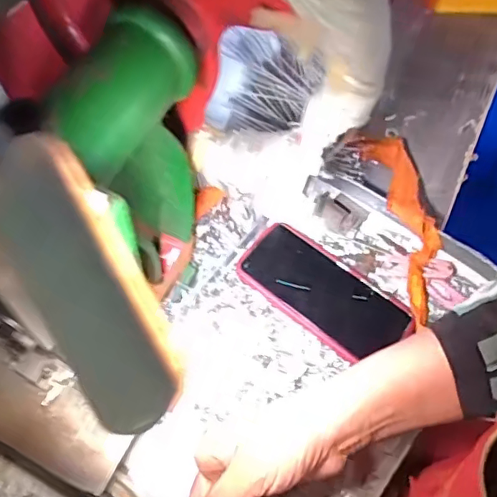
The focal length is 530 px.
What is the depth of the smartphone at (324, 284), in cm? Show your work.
Edge pixels: (256, 241), (392, 344)
Actual size across the view ≈ 15.7 cm
Apparent size = √((392 − 256)² + (344 − 241)²) = 171 px
Depth = focal length × actual size ÷ apparent size = 530 × 15.7 ÷ 171 = 48.7 cm
